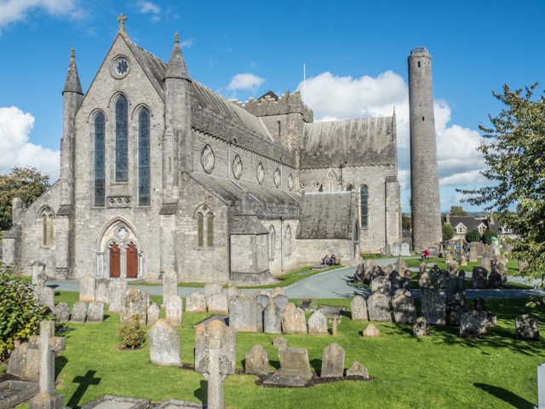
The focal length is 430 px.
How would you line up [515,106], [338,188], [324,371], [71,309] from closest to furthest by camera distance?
1. [324,371]
2. [515,106]
3. [71,309]
4. [338,188]

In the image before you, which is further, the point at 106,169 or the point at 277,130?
the point at 277,130

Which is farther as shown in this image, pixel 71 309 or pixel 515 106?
pixel 71 309

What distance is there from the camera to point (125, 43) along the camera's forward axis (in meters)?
26.6

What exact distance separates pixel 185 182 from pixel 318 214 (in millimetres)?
14919

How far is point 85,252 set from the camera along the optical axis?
26.7 meters

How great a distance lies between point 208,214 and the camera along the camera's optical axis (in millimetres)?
24578

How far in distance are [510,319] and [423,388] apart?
26.6ft

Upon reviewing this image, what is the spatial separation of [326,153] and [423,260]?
14.6 meters

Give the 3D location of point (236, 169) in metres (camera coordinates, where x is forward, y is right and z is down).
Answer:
(31.62, -2.66, -2.60)

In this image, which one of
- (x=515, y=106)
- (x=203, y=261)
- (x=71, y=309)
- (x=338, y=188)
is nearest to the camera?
(x=515, y=106)

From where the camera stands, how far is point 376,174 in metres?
43.3

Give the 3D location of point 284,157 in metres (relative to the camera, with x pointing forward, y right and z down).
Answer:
(41.31, 1.18, -4.53)

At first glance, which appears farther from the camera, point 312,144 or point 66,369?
point 312,144

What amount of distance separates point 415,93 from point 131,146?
3324 centimetres

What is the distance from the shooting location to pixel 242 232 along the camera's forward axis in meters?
23.8

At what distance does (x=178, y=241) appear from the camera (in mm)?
24844

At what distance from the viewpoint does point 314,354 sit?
1162 centimetres

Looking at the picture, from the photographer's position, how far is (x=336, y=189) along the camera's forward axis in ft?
144

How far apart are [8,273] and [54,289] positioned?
12.4 metres

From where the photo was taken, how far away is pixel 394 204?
42062 millimetres

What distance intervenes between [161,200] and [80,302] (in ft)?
34.1

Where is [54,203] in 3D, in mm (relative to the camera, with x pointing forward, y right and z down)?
(28406, -14353, -84)
